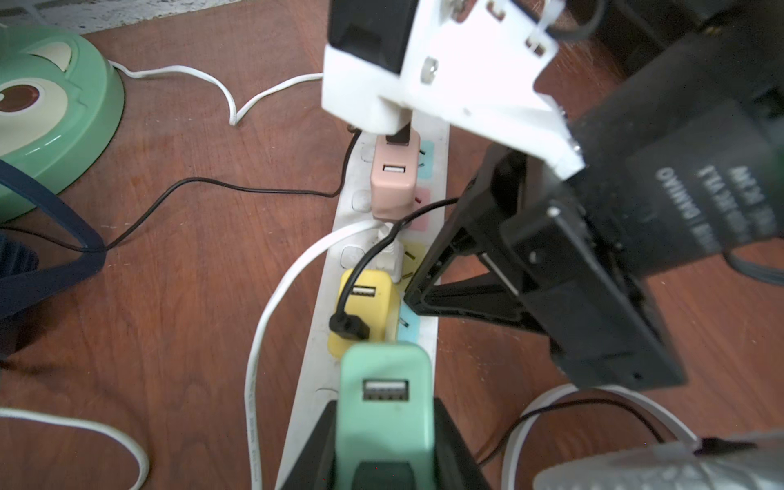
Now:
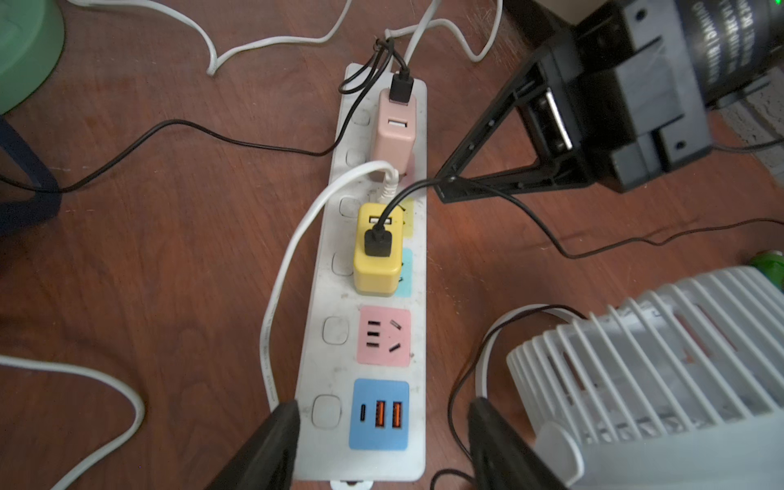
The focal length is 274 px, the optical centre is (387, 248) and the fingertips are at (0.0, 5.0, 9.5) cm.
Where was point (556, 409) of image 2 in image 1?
out of view
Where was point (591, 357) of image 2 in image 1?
out of view
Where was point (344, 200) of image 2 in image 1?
[346, 250]
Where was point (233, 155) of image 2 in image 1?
[250, 202]
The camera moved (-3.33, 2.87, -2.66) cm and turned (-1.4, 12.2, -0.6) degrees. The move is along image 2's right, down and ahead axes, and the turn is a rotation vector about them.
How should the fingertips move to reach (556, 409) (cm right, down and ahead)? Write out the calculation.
In image 1: out of view, so can't triangulate
Estimated depth ≈ 13.1 cm
Right of the camera ≈ 8.1 cm
Down from the camera ≈ 7.2 cm
From the fingertips = (right, down, depth) - fingertips = (8.1, 7.2, 13.1) - (0.0, 5.0, 9.5) = (8.1, 2.2, 3.6) cm
Between the fingers? no
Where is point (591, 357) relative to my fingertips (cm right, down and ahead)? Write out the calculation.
In image 1: out of view, so can't triangulate
Estimated depth ≈ 12.7 cm
Right of the camera ≈ 9.5 cm
Down from the camera ≈ 4.7 cm
From the fingertips = (right, down, depth) - fingertips = (9.5, 4.7, 12.7) - (0.0, 5.0, 9.5) = (9.5, -0.3, 3.2) cm
Between the fingers? no
